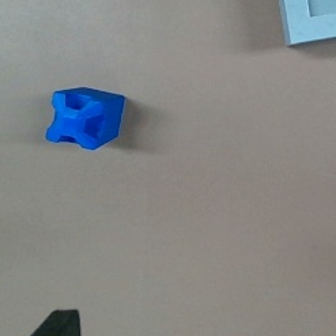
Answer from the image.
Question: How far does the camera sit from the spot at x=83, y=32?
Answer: 54.8cm.

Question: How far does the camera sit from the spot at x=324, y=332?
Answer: 57.6cm.

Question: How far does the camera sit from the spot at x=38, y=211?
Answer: 59.2cm.

